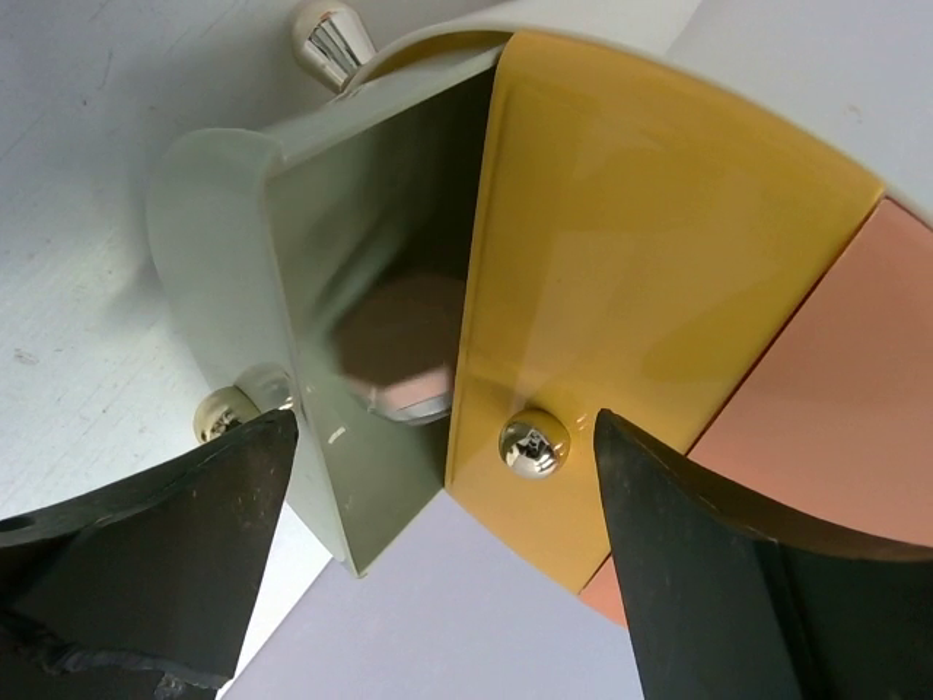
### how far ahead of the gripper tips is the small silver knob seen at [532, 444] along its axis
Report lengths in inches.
~0.5 inches

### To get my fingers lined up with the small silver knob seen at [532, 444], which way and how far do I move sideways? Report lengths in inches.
Right: 1.1 inches

